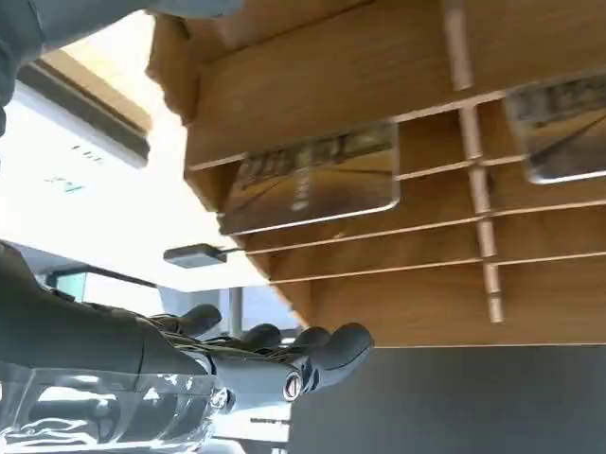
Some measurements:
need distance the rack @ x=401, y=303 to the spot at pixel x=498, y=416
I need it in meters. 0.115 meters
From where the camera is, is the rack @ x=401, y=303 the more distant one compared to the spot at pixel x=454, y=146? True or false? true
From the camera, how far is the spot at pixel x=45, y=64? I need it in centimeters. 21.0 centimeters
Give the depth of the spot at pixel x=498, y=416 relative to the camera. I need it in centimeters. 27.3 centimeters
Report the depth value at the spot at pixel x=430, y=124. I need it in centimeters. 15.5 centimeters
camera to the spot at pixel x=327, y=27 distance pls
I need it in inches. 6.1 inches
